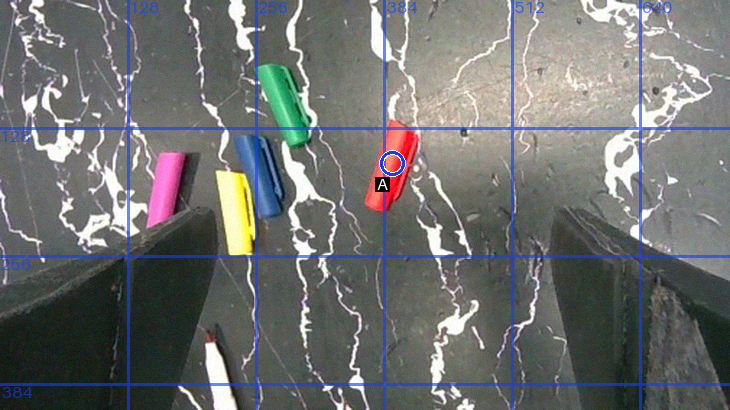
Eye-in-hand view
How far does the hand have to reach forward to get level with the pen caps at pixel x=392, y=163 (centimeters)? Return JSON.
{"result_cm": 8}
